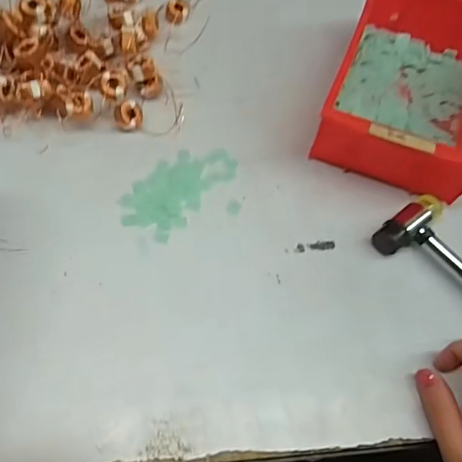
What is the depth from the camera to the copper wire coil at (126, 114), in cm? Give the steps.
Edge pixels: (128, 99), (128, 132)
True span across the line of sight ≈ 2.9 cm
Apparent span = 132 - 99 = 33 px
Focal length ≈ 440 px
Depth = focal length * true span / apparent span = 440 * 2.9 / 33 = 38.7 cm
